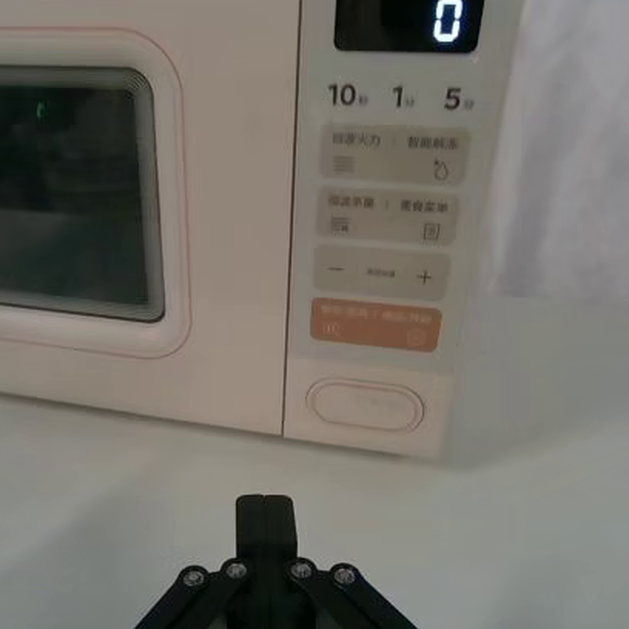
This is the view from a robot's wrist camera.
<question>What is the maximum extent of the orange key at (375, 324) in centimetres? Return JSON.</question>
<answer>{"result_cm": 5.7}</answer>
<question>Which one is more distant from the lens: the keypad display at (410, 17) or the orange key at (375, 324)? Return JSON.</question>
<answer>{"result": "orange key"}</answer>
